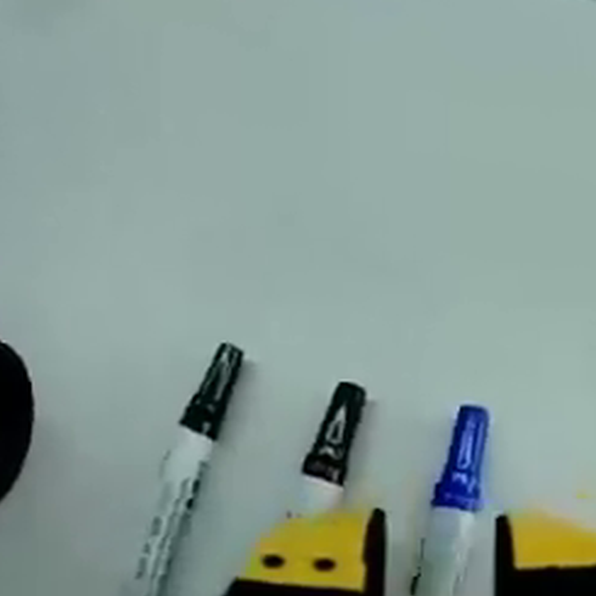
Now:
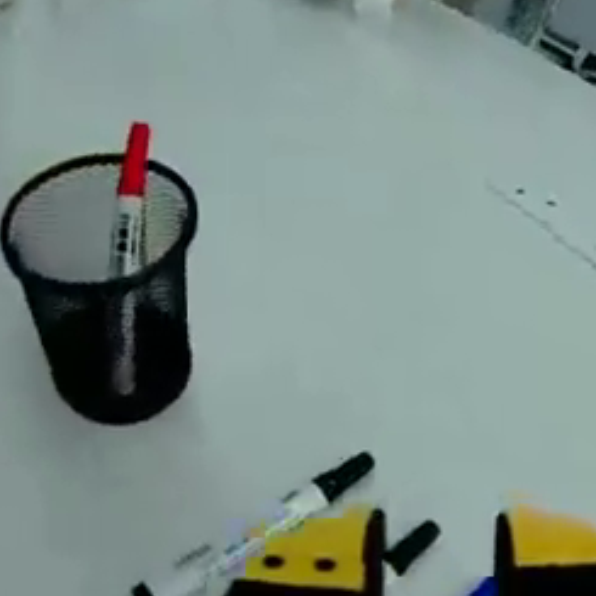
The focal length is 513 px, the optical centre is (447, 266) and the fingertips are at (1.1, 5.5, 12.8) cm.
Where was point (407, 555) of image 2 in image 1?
[342, 446]
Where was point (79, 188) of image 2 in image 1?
out of view
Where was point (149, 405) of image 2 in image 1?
[14, 457]
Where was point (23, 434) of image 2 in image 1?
out of view
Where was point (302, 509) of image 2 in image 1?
[187, 468]
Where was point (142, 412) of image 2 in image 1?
[13, 469]
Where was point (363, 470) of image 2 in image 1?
[233, 369]
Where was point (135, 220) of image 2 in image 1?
out of view
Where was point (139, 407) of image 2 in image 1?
[8, 466]
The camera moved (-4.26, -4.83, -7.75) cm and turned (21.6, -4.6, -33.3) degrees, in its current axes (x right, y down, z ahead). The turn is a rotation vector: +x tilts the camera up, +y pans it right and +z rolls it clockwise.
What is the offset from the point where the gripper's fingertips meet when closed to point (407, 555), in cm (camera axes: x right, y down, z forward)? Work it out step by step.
Match in image 1: (342, 446)
Lens distortion: significant, but it mostly cancels in the depth
Corrected for the turn = (342, 446) rotated by (-21.6, 4.6, 33.3) degrees = (209, 587)
Parallax in x = 209 − 407 = -198 px
Pixels from centre = 209 − 447 = -238 px
Depth = (focal length × move right − pixels from centre × move ahead) / parallax = (513 × (-4.26) − (-238) × (-7.75)) / (-198) = (-2185.38 − 1844.5) / (-198) = -4029.88 / (-198) = 20.4 cm
Right of the camera ≈ -1.8 cm
Down from the camera ≈ 13.0 cm
From the fingertips = (right, down, depth) − fingertips = (-1.8, 13.0, 20.4) − (1.1, 5.5, 12.8) = (-2.9, 7.5, 7.6) cm
Would closing now pinch that exact spot? no
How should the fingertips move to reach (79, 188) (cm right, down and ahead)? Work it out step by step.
Match in image 1: out of view, so can't triangulate
Depth ≈ 18.7 cm
Right of the camera ≈ -16.8 cm
Down from the camera ≈ -3.6 cm
From the fingertips = (right, down, depth) − fingertips = (-16.8, -3.6, 18.7) − (1.1, 5.5, 12.8) = (-17.9, -9.1, 5.9) cm
Would closing now pinch that exact spot? no
